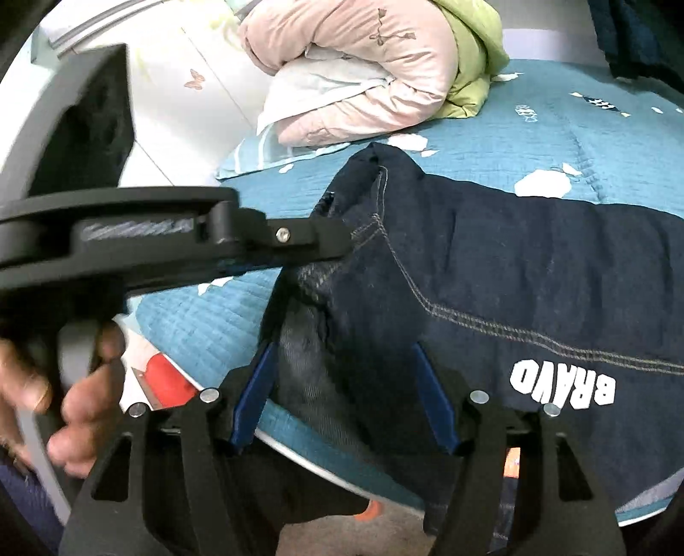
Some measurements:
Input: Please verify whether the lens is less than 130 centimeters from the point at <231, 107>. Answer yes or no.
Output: Yes.
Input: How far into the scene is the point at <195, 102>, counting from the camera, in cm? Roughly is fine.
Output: 63 centimeters.
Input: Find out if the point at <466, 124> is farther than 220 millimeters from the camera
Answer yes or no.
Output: Yes.
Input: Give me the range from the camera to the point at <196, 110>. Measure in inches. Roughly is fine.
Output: 25 inches.
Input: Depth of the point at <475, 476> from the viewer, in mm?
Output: 44 millimeters.
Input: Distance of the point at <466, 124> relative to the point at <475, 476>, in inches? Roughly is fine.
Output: 22 inches.
